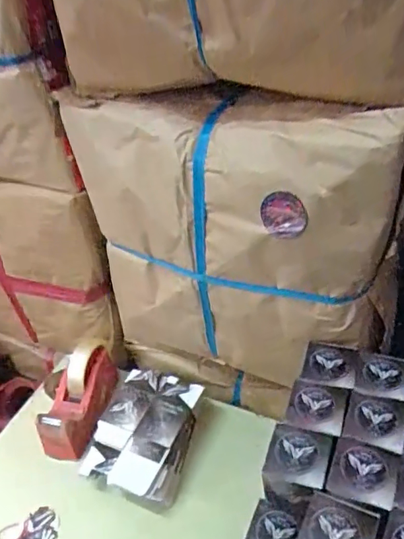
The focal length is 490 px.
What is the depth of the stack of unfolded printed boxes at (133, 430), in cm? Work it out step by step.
Edge pixels: (174, 377), (133, 500)
Actual size ≈ 18.7 cm
Size in pixels = √((174 − 133)² + (500 − 377)²) = 130 px
Distance from the camera = focal length × actual size ÷ size in pixels = 490 × 18.7 ÷ 130 = 70.5 cm
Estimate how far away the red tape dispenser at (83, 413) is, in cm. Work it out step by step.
Edge pixels: (103, 346), (49, 457)
Actual size ≈ 19.0 cm
Size in pixels = √((103 − 49)² + (457 − 346)²) = 123 px
Distance from the camera = focal length × actual size ÷ size in pixels = 490 × 19.0 ÷ 123 = 75.7 cm
